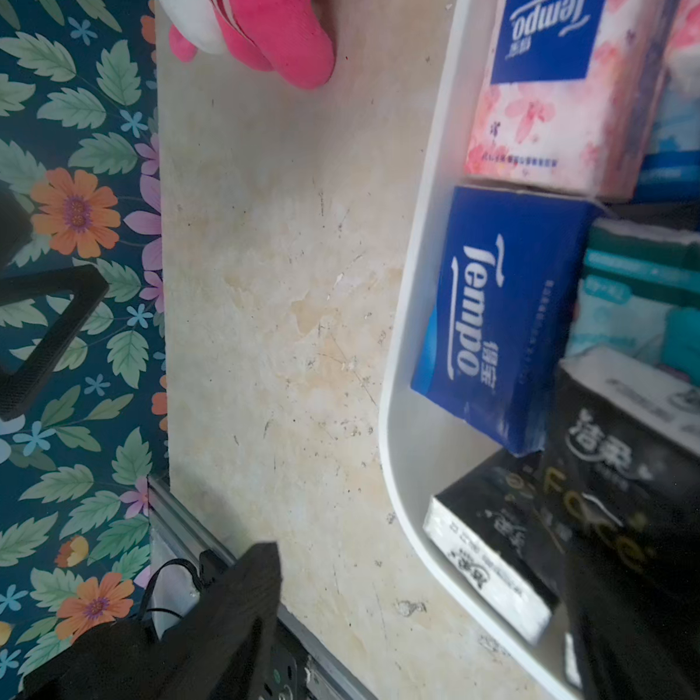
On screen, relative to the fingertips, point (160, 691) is lower.
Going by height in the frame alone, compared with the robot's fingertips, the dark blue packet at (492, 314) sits higher.
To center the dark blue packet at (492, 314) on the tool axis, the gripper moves 2.6 cm right and 4.1 cm up.
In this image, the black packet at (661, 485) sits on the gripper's right.
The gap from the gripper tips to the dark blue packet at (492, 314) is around 7.0 cm.
